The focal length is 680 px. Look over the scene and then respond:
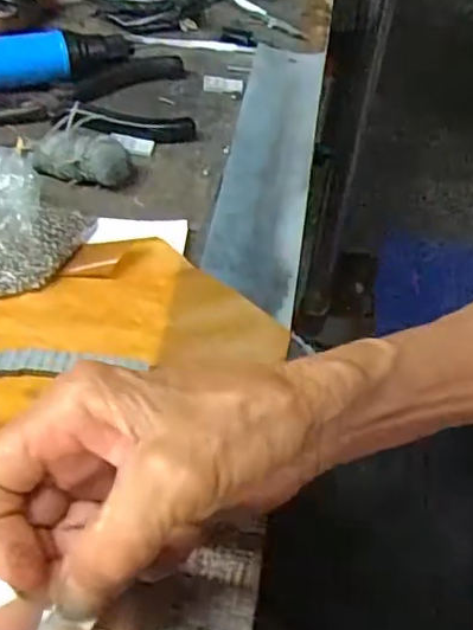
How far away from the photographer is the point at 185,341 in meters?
0.332

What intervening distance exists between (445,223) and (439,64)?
1.152 ft

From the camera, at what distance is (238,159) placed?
443mm

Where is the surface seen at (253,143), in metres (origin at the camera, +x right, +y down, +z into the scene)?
(0.011, -0.114, 0.450)

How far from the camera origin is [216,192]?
42.5cm

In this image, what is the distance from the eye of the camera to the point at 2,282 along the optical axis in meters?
0.354

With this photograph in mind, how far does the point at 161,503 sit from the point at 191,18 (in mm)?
484

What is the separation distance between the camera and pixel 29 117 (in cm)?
46.8

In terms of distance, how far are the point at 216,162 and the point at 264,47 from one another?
0.156 m

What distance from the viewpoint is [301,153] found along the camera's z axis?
44.5 cm

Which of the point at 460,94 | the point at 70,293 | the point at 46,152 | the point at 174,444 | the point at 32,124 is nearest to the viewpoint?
the point at 174,444

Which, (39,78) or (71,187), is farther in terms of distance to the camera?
(39,78)

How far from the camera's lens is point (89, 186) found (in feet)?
1.381

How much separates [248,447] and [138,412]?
3.4cm

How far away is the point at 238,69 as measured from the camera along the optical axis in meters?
0.525

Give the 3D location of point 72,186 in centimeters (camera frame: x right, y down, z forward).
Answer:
(-10.1, -7.9, 42.0)

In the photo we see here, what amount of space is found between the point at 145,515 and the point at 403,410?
0.366ft

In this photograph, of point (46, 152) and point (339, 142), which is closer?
point (46, 152)

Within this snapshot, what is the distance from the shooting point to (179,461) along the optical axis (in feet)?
0.621

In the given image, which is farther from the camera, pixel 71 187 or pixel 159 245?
pixel 71 187

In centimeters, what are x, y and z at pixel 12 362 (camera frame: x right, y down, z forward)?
(-10.5, 2.2, 32.2)

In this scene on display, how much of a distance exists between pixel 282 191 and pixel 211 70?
165mm

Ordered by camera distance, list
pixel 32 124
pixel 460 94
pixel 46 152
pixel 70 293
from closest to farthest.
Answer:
pixel 70 293 → pixel 46 152 → pixel 32 124 → pixel 460 94
